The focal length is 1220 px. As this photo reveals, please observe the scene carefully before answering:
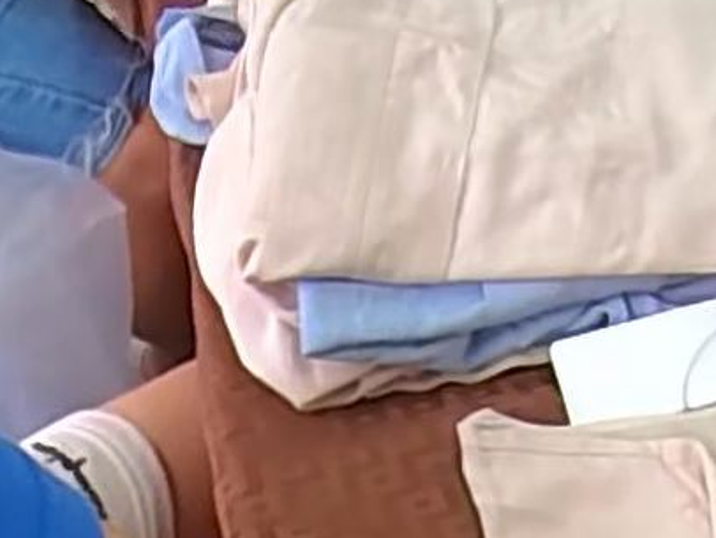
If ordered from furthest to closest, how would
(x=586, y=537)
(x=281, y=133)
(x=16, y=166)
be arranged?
(x=16, y=166) > (x=281, y=133) > (x=586, y=537)

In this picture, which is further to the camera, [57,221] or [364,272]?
[57,221]

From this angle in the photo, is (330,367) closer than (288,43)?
Yes

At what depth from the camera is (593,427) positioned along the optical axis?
533 mm

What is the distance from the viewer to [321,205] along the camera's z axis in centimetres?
52.8

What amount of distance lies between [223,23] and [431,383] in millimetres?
232

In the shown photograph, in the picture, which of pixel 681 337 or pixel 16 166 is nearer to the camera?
pixel 681 337

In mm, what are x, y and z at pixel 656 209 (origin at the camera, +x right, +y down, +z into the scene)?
(136, -27, 547)

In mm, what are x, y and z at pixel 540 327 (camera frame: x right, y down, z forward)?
(83, 27, 552)

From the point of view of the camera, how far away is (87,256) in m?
0.937

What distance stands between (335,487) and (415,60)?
0.201 metres

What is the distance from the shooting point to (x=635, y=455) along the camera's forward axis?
0.520 metres

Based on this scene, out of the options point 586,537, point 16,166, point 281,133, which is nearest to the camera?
point 586,537

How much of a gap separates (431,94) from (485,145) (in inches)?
1.50

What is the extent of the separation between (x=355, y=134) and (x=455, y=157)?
0.046 m

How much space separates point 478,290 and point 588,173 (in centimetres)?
7.4

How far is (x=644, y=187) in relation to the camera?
55.0 cm

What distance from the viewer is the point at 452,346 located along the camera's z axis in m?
0.542

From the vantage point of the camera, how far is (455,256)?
538 millimetres

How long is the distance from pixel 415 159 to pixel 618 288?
4.35 inches

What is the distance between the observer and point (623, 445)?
0.525 meters

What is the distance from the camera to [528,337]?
0.554 metres

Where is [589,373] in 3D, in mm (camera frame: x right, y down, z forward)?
(106, 47, 549)
